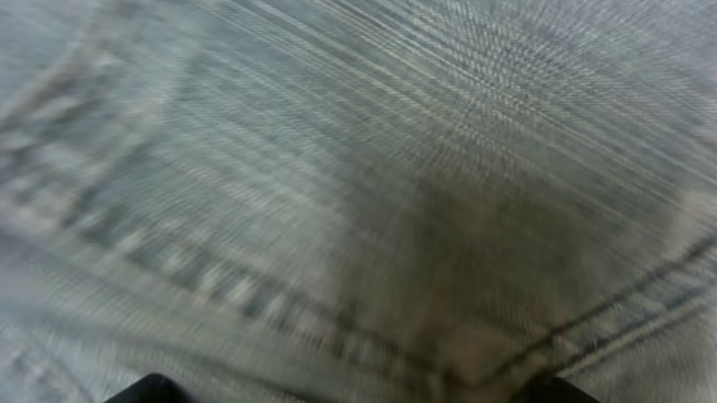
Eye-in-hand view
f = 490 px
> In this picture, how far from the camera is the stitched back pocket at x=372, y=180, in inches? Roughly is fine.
4
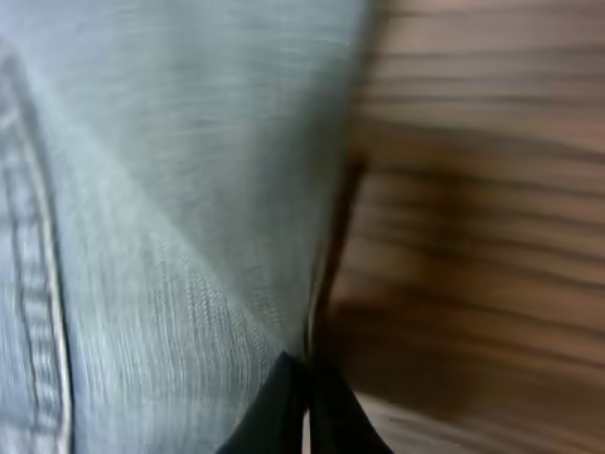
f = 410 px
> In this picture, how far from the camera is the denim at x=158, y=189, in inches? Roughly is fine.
4
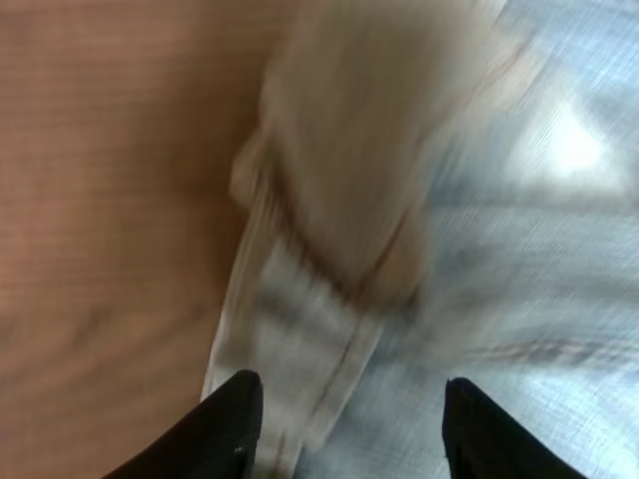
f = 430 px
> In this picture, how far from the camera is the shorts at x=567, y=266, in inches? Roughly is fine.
5
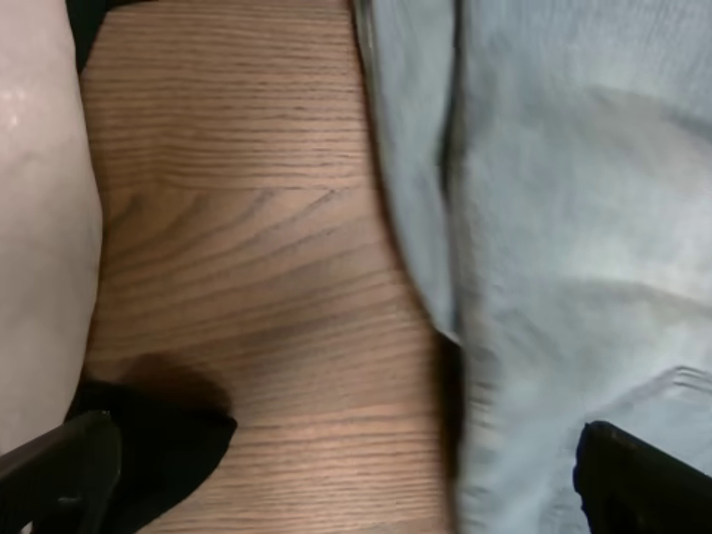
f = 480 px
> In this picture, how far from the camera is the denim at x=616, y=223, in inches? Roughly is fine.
11
